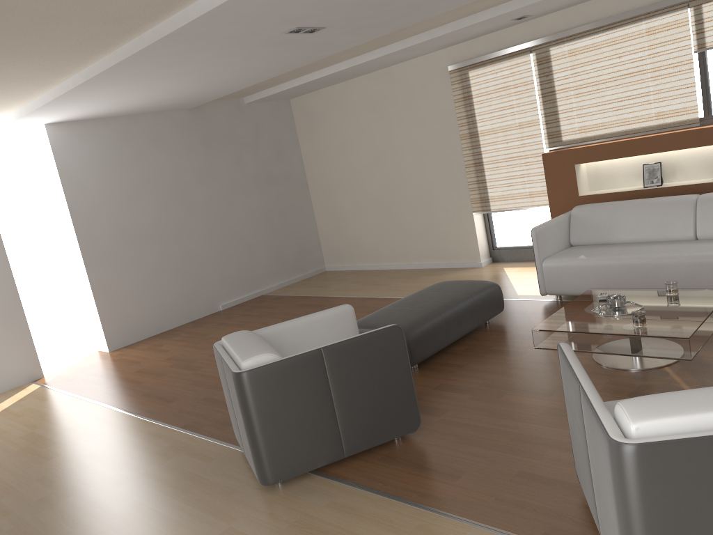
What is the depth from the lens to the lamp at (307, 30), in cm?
448.5
